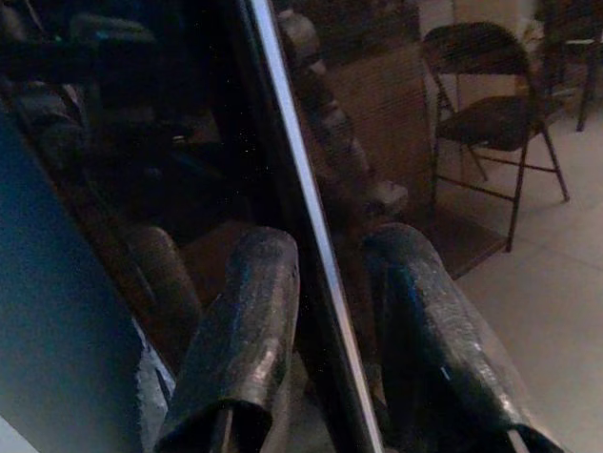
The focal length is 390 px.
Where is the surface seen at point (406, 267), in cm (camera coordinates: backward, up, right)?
(-7.2, -0.8, 2.0)

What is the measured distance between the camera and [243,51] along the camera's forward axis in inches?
3.68

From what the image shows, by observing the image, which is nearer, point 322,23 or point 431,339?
point 431,339

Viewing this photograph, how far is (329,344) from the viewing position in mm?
135

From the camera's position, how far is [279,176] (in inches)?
4.26

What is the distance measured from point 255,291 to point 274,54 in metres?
0.06

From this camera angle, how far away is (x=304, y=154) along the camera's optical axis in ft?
0.35

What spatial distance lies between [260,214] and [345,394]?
0.08 m

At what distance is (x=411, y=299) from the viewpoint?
0.220 feet

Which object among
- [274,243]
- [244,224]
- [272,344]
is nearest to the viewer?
[272,344]

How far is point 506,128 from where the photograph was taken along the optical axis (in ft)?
0.53

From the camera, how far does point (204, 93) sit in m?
0.10

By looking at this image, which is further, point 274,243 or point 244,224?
point 244,224

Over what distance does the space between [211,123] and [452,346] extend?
0.259 ft

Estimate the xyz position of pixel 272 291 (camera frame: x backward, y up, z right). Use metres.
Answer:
(-0.069, -0.011, -0.005)

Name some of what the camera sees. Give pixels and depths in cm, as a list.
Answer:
- thin bright metal edge strip [319,237]: 11.5 cm

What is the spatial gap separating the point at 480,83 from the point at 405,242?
0.319 ft

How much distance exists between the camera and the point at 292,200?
111mm
